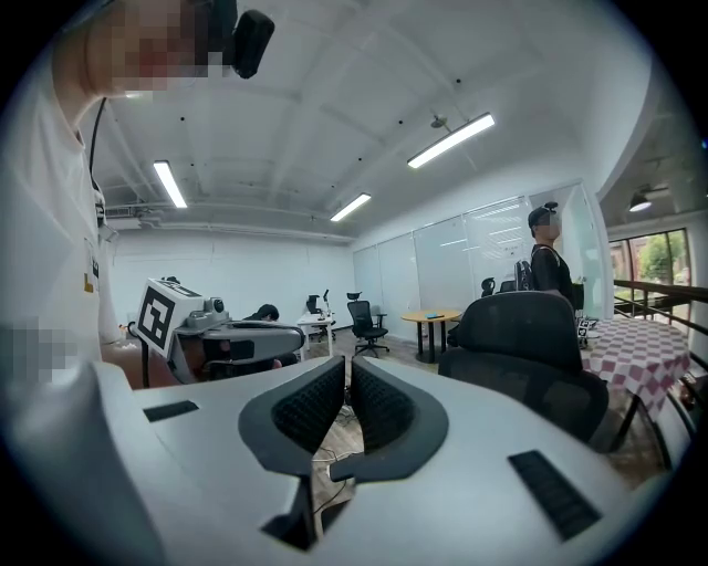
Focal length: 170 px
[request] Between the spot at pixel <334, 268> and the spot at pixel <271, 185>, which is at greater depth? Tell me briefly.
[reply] My answer is the spot at pixel <334, 268>.
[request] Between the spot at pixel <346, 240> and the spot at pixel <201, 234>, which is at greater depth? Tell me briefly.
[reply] My answer is the spot at pixel <346, 240>.
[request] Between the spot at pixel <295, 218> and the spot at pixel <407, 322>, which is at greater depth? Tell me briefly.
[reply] My answer is the spot at pixel <295, 218>.
